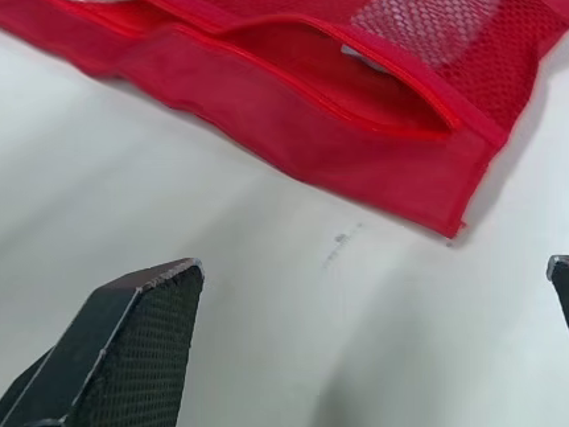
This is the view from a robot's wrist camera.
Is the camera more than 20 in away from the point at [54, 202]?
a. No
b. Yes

a.

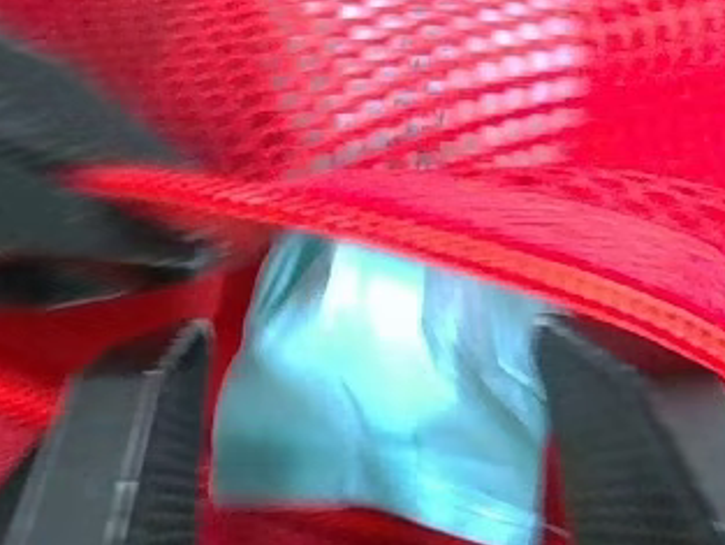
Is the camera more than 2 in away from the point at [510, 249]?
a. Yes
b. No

a.

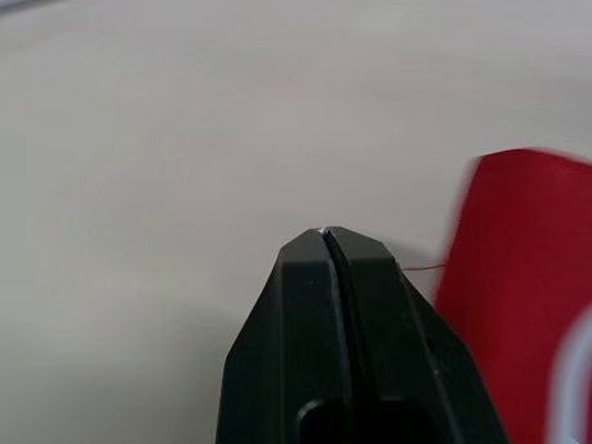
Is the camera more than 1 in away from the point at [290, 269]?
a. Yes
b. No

a.

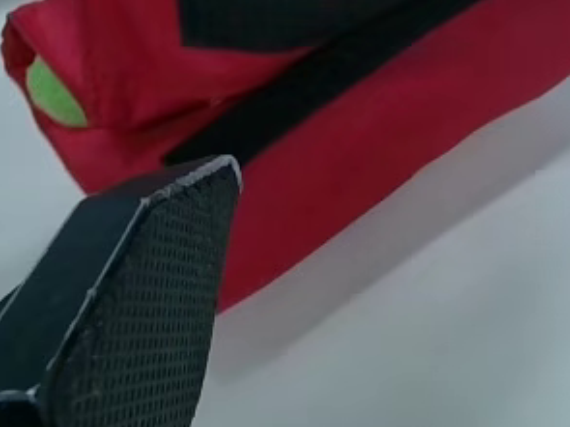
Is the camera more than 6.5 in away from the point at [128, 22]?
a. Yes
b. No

a.

